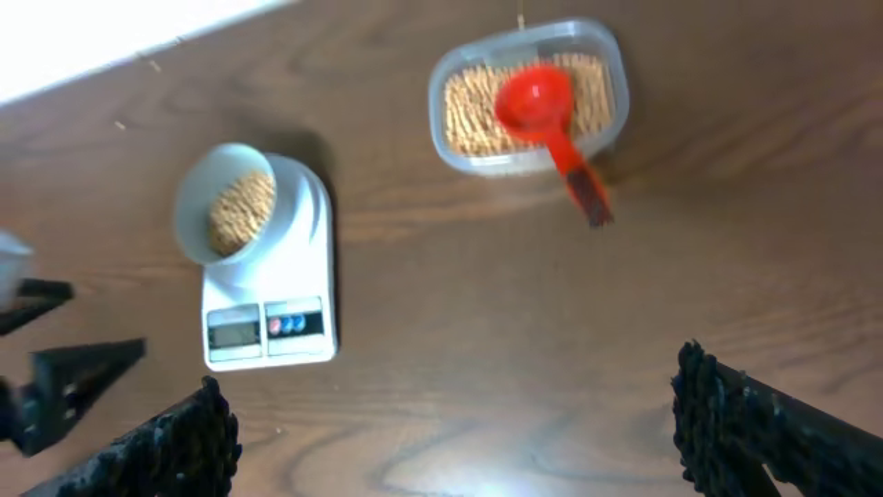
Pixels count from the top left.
Q1. Can you tell how far the tub located at (476, 122) is from the camera (mm)? Just the number.
A1. 402

Q2. The tub located at (476, 122): left or right of the hand?
A2. right

Q3. In this image, is the bowl located at (232, 207) less than 800 millimetres from the tips of the fingers? Write 1 for yes and 0 for no.
A3. 1

